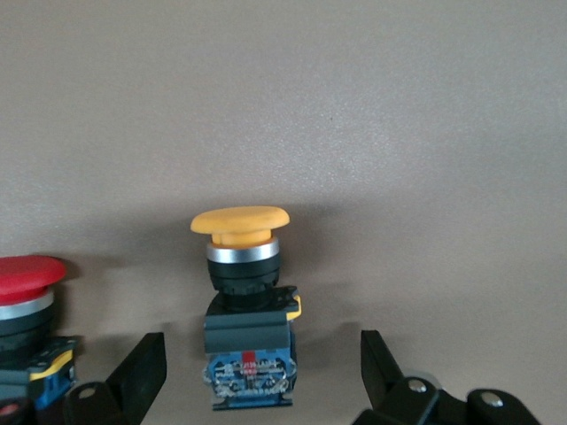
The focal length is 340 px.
To put the red-capped push button @ (27, 274) at the image centre by turning the camera, should the camera turn right or left?
Answer: Left.
If the arm must grab whichever item is horizontally nearer the right edge of the image, which does it take, the red-capped push button @ (27, 274) or the yellow button @ (239, 226)?
Answer: The yellow button.
